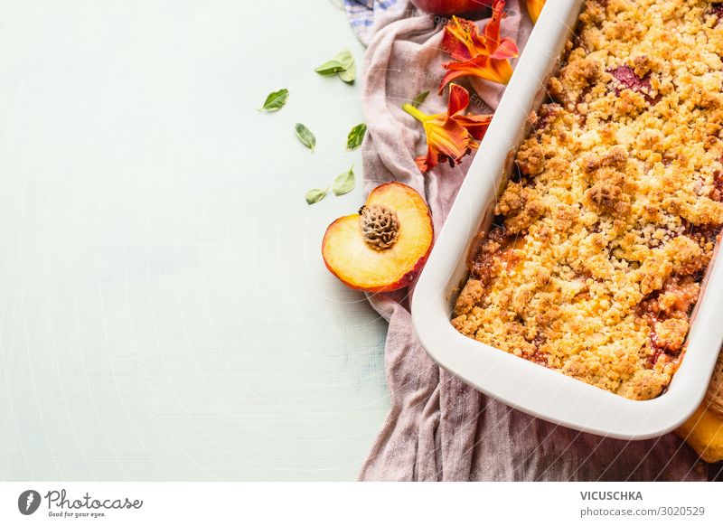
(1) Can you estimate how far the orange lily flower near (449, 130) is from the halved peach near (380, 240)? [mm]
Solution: 85mm
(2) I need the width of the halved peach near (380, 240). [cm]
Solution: 7.2cm
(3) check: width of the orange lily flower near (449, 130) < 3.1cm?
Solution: No
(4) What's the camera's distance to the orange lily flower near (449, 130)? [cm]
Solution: 70.1cm
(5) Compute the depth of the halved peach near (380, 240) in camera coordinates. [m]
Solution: 0.683m
